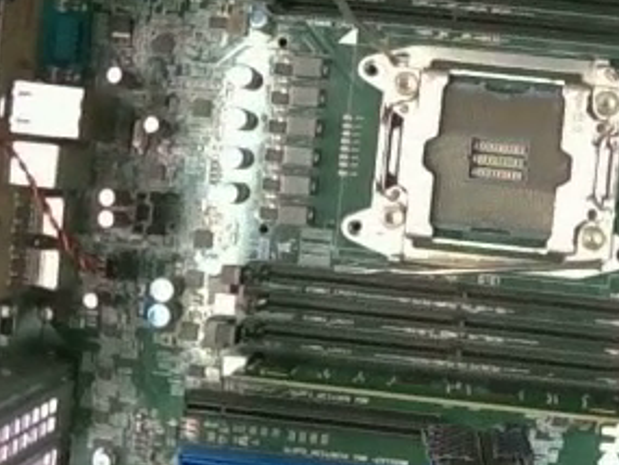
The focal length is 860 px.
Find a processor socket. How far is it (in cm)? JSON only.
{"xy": [500, 144], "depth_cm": 29.7}
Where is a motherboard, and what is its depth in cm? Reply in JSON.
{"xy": [437, 161], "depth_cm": 29.8}
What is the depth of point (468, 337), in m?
0.30
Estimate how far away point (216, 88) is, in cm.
30.3
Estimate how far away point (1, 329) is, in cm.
28.1
